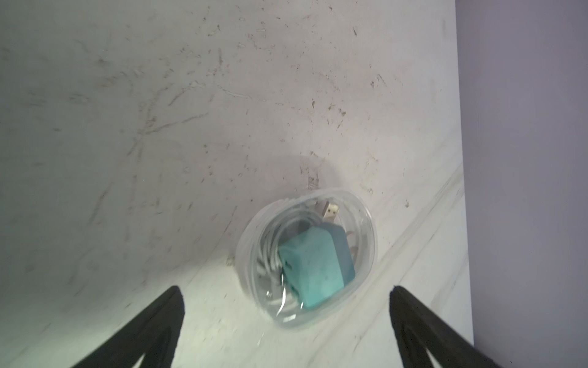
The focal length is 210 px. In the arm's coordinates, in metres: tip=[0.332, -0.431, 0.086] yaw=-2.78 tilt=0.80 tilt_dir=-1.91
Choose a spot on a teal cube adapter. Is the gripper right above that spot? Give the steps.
Teal cube adapter: at (318, 264)
Spot straight below the gripper: (241, 266)
Error right in the image ~ 0.041 m
Error up in the image ~ 0.003 m
Image right, in the arm's axes = (cos(yaw), sin(yaw)) = (cos(-2.78), sin(-2.78)) = (-0.935, -0.354)
Image up, in the arm's axes = (-sin(yaw), cos(yaw)) = (0.354, -0.935)
Move = error right * image right + error up * image up = 0.041 * (-0.935, -0.354) + 0.003 * (0.354, -0.935) = (-0.037, -0.017) m
Goal = tip + move = (0.332, -0.431) + (-0.037, -0.017) = (0.295, -0.448) m
Length of the move = sqrt((-0.037)**2 + (-0.017)**2) = 0.041 m
Lined up (within 0.02 m)? 0.041 >= 0.02, so no
